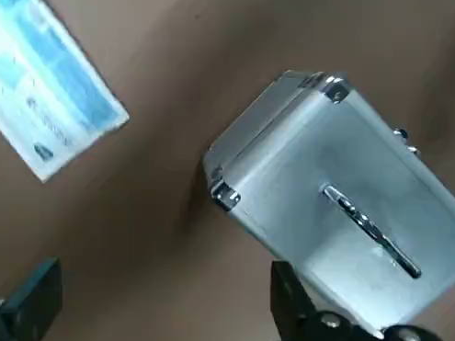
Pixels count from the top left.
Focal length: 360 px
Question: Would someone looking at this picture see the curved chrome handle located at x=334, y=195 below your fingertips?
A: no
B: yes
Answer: A

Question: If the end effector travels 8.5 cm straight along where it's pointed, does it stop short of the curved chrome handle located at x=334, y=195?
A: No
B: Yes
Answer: B

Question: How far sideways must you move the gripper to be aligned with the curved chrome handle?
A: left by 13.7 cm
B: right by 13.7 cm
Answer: B

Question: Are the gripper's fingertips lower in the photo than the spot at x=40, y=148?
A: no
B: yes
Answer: B

